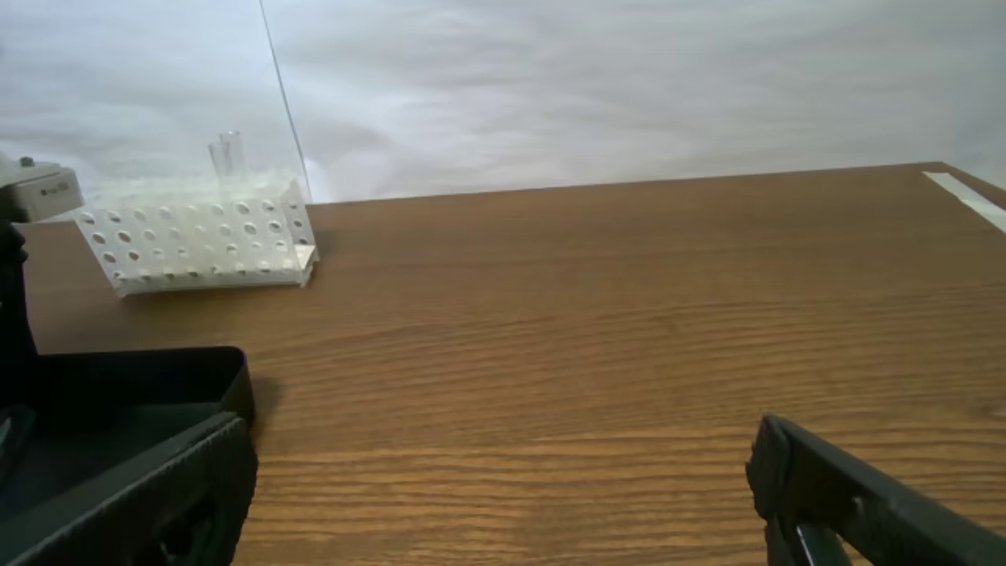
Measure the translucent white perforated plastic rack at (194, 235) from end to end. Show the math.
Real size ≈ 18.9 cm
Edge pixels: (86, 240), (311, 228)
Size in the image = √((311 − 86)² + (240 − 228)²) = 225 px
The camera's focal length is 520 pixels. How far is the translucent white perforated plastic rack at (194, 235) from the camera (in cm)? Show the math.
Distance = focal length × real size / size in the image = 520 × 18.9 / 225 = 43.7 cm
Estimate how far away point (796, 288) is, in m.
0.432
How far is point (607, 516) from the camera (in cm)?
26.9
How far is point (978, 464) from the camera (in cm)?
28.4
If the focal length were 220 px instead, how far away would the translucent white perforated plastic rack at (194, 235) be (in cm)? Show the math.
Distance = focal length × real size / size in the image = 220 × 18.9 / 225 = 18.5 cm
